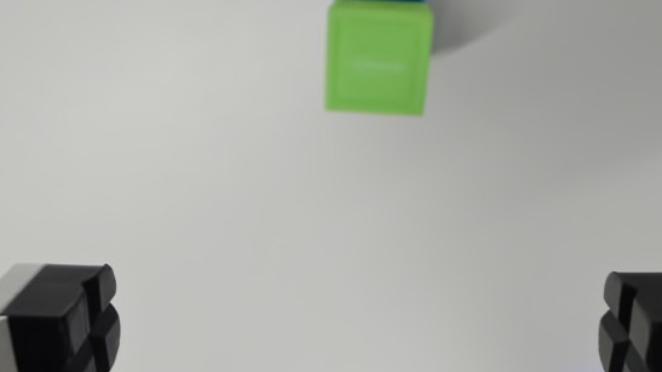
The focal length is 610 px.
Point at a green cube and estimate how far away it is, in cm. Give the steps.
Location: (380, 39)
Edge pixels: (328, 54), (428, 59)
Size in the image = √((428 - 328)² + (59 - 54)²) = 100 px
Actual size ≈ 5.2 cm
Distance = focal length × actual size / size in the image = 610 × 5.2 / 100 = 31.7 cm
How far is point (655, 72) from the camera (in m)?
0.421
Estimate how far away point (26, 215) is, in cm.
45.6
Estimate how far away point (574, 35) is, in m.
0.414
